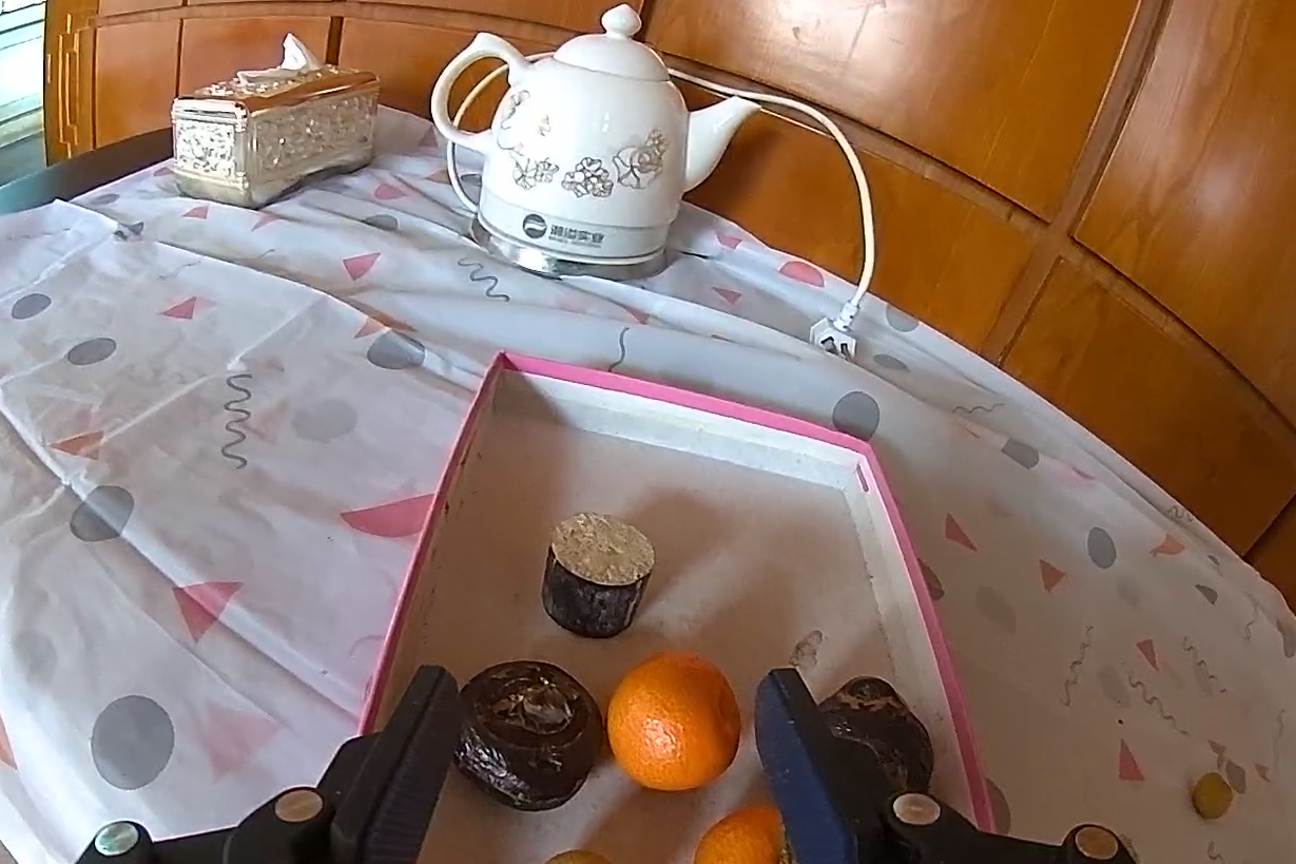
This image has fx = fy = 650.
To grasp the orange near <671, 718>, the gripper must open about 3.6 cm.
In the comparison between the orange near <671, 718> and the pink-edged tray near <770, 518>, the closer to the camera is the orange.
